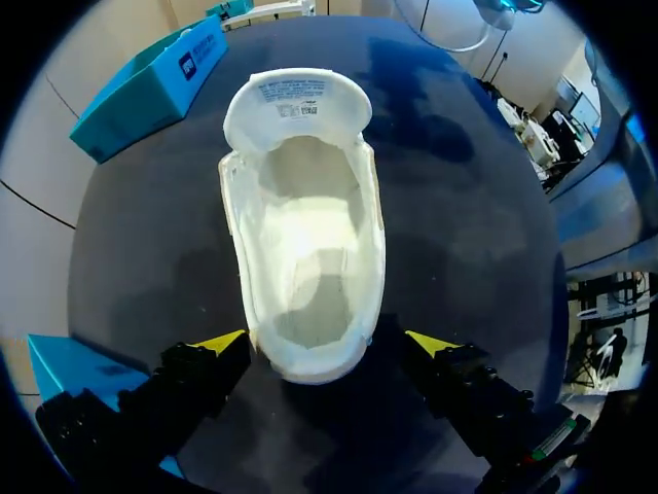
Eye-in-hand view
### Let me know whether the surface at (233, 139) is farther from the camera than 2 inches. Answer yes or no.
Yes

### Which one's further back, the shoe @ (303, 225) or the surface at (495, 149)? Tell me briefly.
My answer is the surface at (495, 149).

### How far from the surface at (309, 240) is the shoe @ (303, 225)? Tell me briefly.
Somewhere around 0.6 inches.

